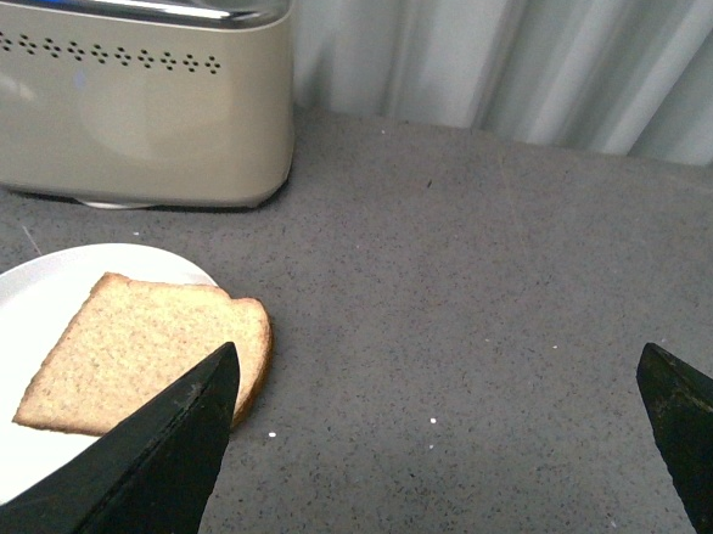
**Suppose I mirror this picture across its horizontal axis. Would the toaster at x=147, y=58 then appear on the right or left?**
Left.

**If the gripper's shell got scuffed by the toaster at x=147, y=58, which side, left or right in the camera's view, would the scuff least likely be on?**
Right.

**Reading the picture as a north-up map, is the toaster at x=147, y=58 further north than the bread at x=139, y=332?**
Yes.

